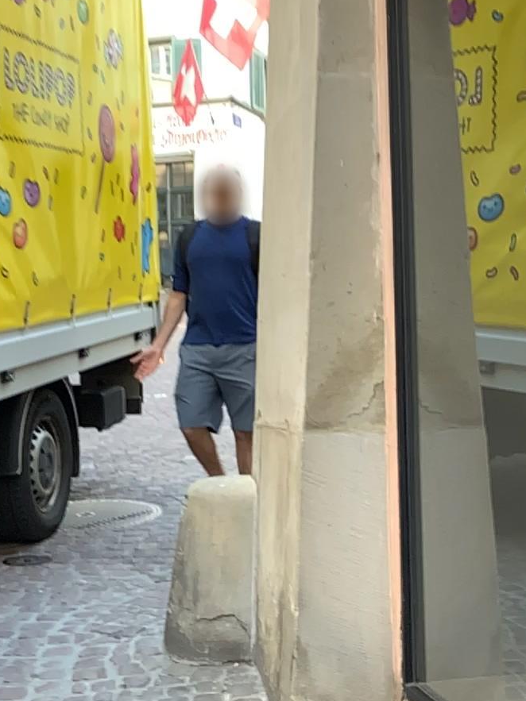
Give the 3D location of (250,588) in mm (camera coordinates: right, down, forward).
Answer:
(-34, 690, 3684)

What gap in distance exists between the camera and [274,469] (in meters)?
3.64

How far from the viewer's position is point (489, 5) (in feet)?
10.5

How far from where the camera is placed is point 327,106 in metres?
3.28

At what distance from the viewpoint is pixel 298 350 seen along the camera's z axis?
3.45 m

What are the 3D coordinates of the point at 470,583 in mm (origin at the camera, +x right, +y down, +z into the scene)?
(506, 565, 3059)

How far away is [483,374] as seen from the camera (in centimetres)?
315

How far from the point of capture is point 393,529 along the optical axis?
10.3 ft

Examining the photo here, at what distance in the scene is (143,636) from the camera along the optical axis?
13.4 ft

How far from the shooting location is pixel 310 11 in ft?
11.3

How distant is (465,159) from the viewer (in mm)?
3183
